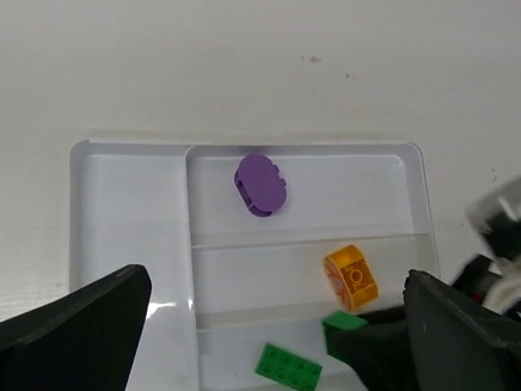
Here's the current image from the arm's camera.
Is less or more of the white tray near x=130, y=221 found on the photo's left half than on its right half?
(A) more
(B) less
(A) more

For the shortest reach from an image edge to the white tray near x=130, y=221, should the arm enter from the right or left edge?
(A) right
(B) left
(B) left

